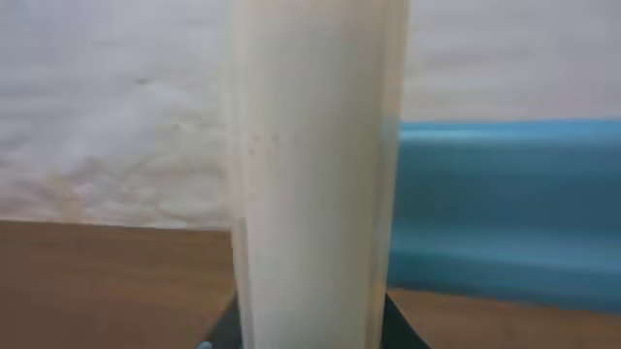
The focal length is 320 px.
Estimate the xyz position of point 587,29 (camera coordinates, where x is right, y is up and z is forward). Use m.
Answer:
(0.289, 0.153, 0.328)

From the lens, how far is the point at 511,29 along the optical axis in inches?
13.41

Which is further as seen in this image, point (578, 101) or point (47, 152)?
point (47, 152)

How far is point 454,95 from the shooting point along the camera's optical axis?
0.38 m

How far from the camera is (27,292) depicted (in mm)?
470

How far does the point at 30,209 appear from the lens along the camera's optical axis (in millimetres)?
641

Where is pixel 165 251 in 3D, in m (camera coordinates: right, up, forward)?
(-0.233, -0.121, 0.516)

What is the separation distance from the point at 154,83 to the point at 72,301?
0.33 meters

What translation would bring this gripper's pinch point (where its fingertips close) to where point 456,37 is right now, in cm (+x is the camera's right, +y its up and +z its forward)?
(16.6, 18.8, 25.5)

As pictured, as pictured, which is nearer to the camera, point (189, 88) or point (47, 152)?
point (189, 88)

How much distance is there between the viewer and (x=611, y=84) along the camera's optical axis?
0.35 meters

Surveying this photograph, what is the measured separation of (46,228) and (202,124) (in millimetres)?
433

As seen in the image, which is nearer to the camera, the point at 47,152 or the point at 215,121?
the point at 215,121

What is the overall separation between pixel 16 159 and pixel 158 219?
29.0 centimetres

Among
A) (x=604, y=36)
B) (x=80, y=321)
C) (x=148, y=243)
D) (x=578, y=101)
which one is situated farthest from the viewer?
(x=148, y=243)

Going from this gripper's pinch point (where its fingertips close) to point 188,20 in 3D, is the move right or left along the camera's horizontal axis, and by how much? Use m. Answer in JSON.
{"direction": "left", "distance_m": 0.153}

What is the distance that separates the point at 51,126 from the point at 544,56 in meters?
0.71

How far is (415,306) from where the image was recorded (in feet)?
1.22

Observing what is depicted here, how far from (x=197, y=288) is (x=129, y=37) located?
356 millimetres

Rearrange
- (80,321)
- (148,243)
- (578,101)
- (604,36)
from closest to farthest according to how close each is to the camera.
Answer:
(604,36) < (578,101) < (80,321) < (148,243)

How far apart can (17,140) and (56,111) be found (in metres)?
0.12

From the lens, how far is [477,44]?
0.35 m

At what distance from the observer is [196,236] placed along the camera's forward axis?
1.783 feet

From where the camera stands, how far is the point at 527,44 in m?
0.34

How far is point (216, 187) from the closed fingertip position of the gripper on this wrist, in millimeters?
435

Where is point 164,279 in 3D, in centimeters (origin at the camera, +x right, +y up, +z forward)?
(-20.9, -14.9, 46.0)

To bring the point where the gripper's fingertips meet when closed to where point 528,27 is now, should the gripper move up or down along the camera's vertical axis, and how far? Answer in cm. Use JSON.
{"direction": "up", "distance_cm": 19.1}
